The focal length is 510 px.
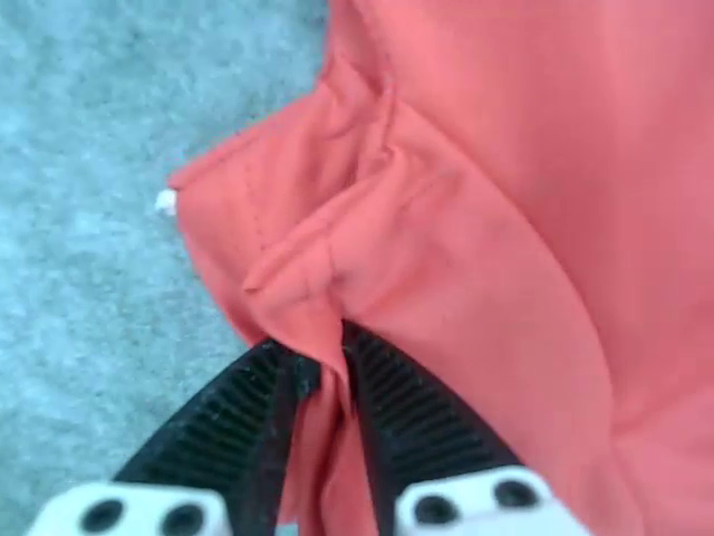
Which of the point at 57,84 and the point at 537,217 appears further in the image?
the point at 537,217

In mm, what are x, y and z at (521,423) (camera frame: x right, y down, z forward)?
(43, 41, 129)

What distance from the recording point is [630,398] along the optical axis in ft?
0.43

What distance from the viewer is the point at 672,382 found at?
0.425 ft

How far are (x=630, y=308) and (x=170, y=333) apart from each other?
0.11 meters

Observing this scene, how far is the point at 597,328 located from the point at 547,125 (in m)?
0.05

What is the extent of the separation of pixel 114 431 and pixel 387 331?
73 mm

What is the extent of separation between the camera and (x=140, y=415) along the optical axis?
12.6 centimetres

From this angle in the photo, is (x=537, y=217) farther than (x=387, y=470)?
Yes

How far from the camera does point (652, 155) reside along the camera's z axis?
0.361 feet

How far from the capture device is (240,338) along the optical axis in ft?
0.39

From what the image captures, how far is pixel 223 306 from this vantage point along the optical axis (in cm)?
11.2

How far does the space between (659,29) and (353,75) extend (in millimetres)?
62

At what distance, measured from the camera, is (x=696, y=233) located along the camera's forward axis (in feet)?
0.38

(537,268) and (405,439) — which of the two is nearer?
(405,439)

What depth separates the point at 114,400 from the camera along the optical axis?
0.402 feet

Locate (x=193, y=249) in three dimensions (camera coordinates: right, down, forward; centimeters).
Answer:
(-3.3, -0.3, 10.6)

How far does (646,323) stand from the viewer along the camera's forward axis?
0.410 feet

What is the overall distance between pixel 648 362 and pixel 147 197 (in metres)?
0.12

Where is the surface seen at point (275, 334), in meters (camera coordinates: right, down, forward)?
(-0.017, 0.016, 0.112)
